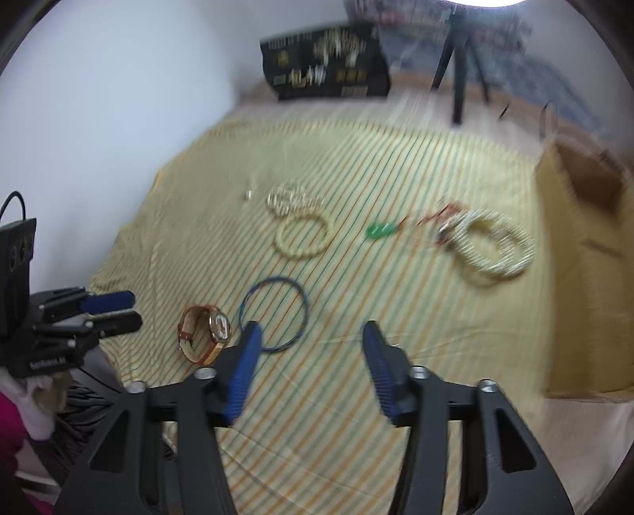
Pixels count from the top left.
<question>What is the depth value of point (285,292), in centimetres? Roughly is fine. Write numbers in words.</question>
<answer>twenty-two centimetres</answer>
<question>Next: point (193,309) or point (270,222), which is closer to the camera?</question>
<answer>point (193,309)</answer>
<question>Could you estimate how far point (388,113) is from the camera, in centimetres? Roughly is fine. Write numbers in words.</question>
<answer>thirty-one centimetres</answer>
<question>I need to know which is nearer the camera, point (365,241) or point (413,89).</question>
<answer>point (365,241)</answer>
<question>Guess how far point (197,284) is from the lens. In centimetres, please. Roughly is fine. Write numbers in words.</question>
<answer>twenty-five centimetres</answer>
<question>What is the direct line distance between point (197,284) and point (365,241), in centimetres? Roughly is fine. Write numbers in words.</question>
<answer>eighteen centimetres</answer>
